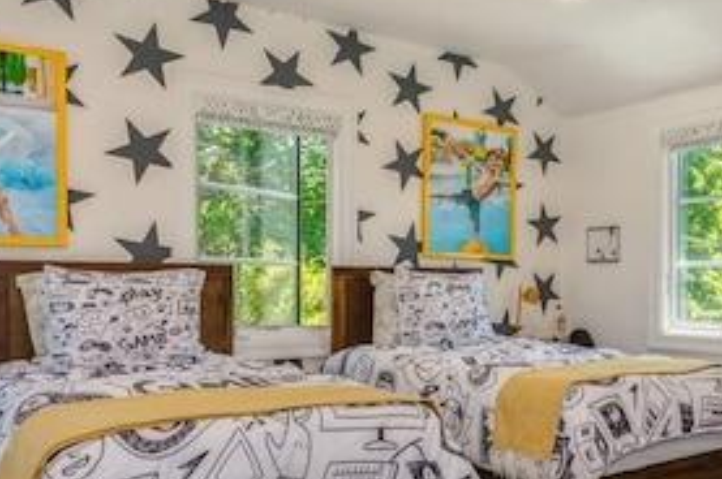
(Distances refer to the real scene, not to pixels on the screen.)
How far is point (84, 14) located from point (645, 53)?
3037mm

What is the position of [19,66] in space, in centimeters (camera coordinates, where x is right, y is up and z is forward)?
(-153, 79, 444)

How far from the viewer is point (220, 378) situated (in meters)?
3.37

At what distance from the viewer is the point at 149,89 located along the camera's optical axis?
472cm

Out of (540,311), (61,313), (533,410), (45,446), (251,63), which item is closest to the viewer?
(45,446)

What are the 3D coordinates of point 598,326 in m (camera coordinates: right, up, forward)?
(1.69, -0.62, 5.78)

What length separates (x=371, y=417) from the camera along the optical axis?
2642 mm

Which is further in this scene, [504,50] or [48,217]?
[504,50]

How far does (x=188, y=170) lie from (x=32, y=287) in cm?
101

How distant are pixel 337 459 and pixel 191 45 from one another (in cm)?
294

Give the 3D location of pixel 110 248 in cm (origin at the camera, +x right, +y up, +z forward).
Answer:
(-121, -6, 458)

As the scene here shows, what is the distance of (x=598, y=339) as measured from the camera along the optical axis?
19.0 ft

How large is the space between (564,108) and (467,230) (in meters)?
1.22

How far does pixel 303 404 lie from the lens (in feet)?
8.64

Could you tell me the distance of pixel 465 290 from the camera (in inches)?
195

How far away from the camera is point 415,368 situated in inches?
162

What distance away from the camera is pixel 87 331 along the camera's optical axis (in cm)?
395

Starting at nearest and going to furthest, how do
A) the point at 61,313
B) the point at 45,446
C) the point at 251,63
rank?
the point at 45,446, the point at 61,313, the point at 251,63

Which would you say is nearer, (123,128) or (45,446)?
(45,446)

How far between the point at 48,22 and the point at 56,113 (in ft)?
1.43

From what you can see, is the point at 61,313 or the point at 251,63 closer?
the point at 61,313

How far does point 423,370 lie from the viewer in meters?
4.04

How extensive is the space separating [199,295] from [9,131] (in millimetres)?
1123
